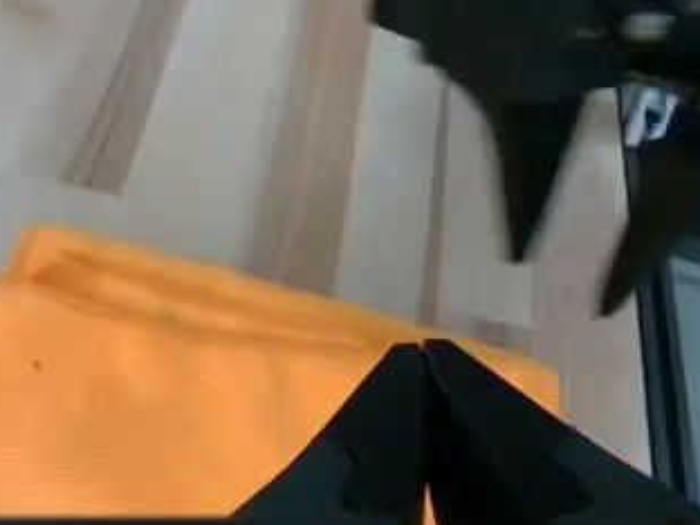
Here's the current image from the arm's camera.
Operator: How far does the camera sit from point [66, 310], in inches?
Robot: Roughly 9.9 in from the viewpoint.
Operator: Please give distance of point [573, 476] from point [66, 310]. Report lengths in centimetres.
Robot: It's about 22.1 cm.
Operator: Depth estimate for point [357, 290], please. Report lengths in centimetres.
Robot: It's about 29.6 cm away.
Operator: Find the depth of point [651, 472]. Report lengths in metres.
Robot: That's 0.297 m.
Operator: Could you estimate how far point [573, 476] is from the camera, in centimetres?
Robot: 6.4 cm or so.
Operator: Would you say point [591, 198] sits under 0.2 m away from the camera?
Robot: no
